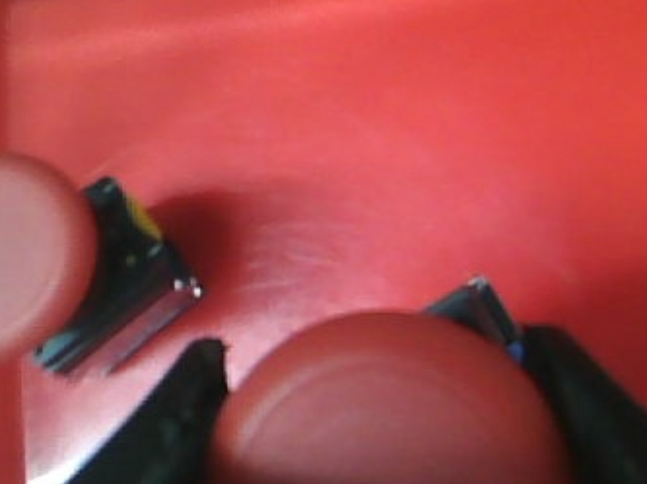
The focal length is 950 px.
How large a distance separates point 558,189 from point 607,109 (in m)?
0.03

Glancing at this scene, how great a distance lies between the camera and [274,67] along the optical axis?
0.26 metres

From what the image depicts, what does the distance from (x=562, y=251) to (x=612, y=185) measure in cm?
2.2

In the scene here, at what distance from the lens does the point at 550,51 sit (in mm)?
254

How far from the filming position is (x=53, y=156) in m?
0.26

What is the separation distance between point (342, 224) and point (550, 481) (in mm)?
165

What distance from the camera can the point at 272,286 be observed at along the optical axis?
250 millimetres

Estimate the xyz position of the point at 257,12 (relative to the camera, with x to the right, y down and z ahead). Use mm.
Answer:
(-19, -64, 264)

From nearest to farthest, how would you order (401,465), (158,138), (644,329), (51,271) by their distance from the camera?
(401,465) → (51,271) → (644,329) → (158,138)

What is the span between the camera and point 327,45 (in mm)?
261

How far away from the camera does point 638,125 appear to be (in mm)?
249

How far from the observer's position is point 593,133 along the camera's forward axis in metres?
0.25

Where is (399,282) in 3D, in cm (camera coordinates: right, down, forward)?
(1.9, 1.0, 24.6)

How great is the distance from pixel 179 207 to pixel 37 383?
56 millimetres

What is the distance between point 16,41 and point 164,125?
0.05 meters

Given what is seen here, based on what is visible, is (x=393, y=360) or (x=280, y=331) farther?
(x=280, y=331)

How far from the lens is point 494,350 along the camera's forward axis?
95mm

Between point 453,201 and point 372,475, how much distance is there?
167 millimetres

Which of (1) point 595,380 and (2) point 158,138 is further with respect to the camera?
(2) point 158,138

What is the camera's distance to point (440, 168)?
0.25 metres

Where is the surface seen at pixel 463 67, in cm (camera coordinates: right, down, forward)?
(3.8, -4.7, 25.5)

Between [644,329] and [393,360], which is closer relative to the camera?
[393,360]

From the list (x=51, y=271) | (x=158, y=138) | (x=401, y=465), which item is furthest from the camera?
(x=158, y=138)
